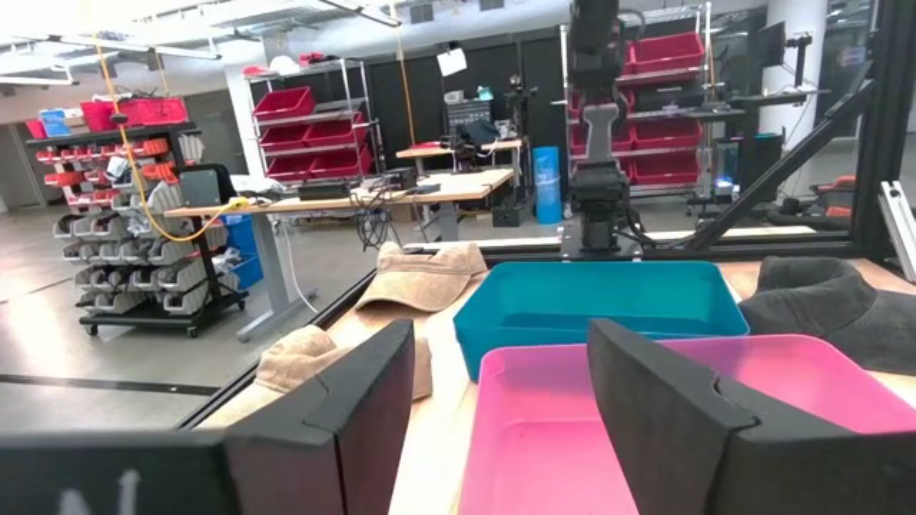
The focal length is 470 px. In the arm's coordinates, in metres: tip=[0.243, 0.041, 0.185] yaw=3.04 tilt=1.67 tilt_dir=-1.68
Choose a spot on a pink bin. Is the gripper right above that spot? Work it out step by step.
Pink bin: at (819, 375)
Spot straight below the gripper: below the picture
Error right in the picture: about 0.238 m
Error up in the picture: about 0.205 m
Picture right, in the arm's axes = (cos(yaw), sin(yaw)) = (cos(3.04), sin(3.04)) = (-0.995, 0.101)
Picture up, in the arm's axes = (-sin(yaw), cos(yaw)) = (-0.101, -0.995)
Move = error right * picture right + error up * picture up = 0.238 * (-0.995, 0.101) + 0.205 * (-0.101, -0.995) = (-0.258, -0.180) m
Goal = tip + move = (0.243, 0.041) + (-0.258, -0.180) = (-0.015, -0.139) m
Length of the move = sqrt((-0.258)^2 + (-0.180)^2) = 0.315 m
Lined up (within 0.02 m)? 0.315 >= 0.02, so no
